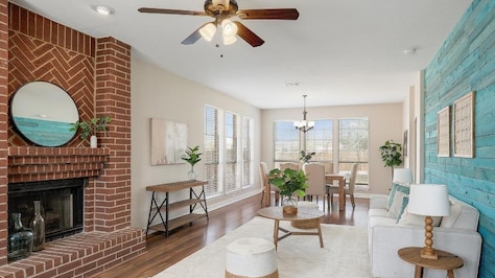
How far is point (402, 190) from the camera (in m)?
4.023
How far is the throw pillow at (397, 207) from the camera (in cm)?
374.6
